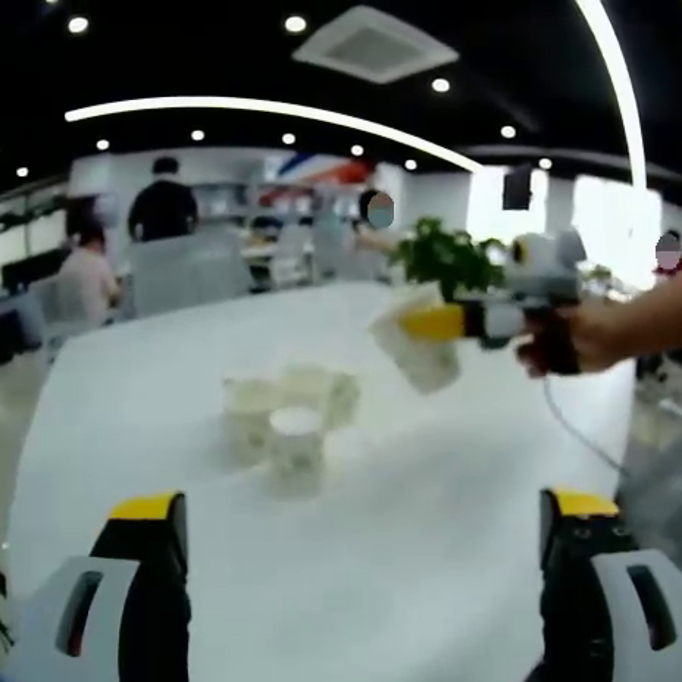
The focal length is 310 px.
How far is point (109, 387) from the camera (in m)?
0.476
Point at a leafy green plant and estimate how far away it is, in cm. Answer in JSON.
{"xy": [438, 256], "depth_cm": 73.8}
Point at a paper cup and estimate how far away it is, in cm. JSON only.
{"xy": [296, 441], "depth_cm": 29.2}
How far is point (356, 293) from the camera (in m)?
1.206
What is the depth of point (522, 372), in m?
0.617
